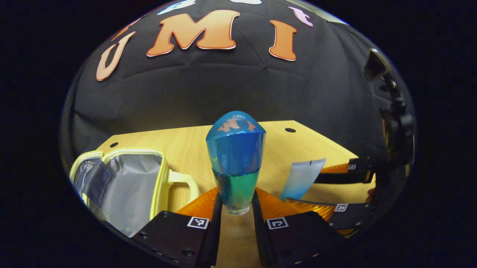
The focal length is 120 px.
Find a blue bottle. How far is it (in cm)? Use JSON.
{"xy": [236, 136], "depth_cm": 6.7}
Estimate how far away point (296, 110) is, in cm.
62.3
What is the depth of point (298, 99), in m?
0.58
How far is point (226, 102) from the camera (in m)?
0.52
